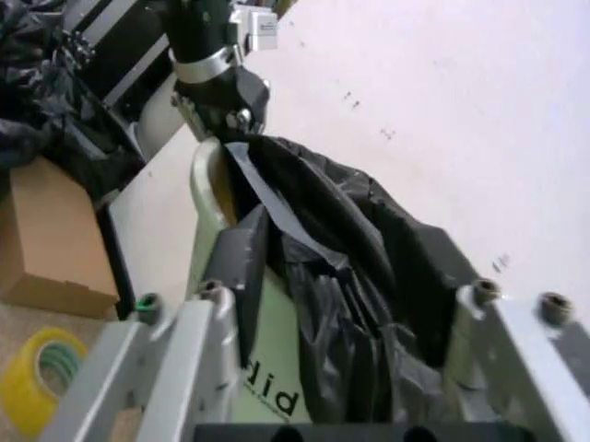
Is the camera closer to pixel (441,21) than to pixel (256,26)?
No
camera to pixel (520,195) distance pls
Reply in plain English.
Somewhere near 52.2 cm.
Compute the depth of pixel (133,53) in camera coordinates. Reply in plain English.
The camera is 104.9 cm from pixel (133,53).
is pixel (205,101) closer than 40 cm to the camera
Yes
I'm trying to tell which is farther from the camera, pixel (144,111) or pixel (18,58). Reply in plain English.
Pixel (144,111) is deeper.
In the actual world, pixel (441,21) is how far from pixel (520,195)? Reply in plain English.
Roughly 34.6 cm.
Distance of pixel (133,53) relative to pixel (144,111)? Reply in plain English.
Best guess: 16.3 cm.
